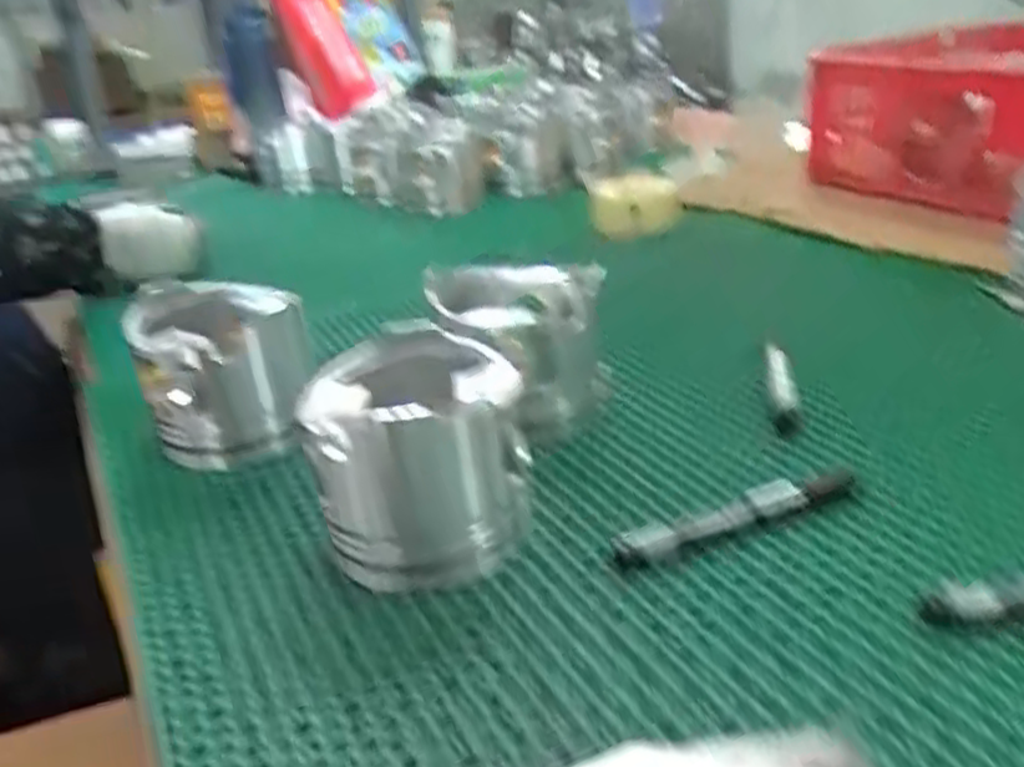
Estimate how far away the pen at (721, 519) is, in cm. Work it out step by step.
Edge pixels: (614, 558), (852, 474)
Physical size across the line of sight ≈ 13.1 cm
Size in the image = √((852 − 614)² + (558 − 474)²) = 252 px
Focal length ≈ 870 px
Distance = focal length × physical size ÷ size in the image = 870 × 13.1 ÷ 252 = 45.2 cm
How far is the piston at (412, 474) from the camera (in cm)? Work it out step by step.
Edge pixels: (412, 322), (412, 591)
Physical size across the line of sight ≈ 14.1 cm
Size in the image = 591 − 322 = 269 px
Distance = focal length × physical size ÷ size in the image = 870 × 14.1 ÷ 269 = 45.6 cm
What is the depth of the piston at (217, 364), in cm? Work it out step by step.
Edge pixels: (131, 358), (314, 360)
Physical size across the line of sight ≈ 12.2 cm
Size in the image = √((314 − 131)² + (360 − 358)²) = 183 px
Distance = focal length × physical size ÷ size in the image = 870 × 12.2 ÷ 183 = 58.0 cm
